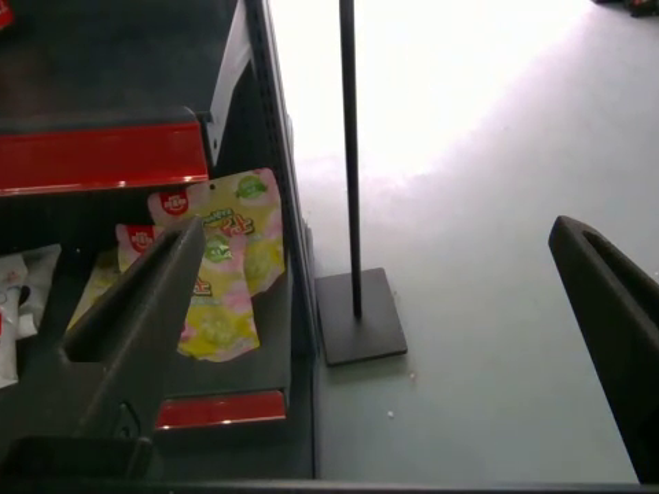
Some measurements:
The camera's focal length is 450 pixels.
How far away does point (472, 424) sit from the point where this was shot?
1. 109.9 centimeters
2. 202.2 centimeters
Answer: 1
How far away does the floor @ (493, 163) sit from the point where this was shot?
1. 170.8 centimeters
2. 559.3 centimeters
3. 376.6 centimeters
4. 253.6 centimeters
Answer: 1
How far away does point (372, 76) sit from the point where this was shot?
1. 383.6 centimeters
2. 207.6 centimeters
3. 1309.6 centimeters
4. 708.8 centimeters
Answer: 2
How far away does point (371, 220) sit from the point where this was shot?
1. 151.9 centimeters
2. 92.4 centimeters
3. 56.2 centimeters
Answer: 1
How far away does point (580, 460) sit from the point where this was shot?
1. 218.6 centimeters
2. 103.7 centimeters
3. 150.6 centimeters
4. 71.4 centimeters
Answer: 2
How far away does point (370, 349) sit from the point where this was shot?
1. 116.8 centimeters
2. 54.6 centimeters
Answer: 1
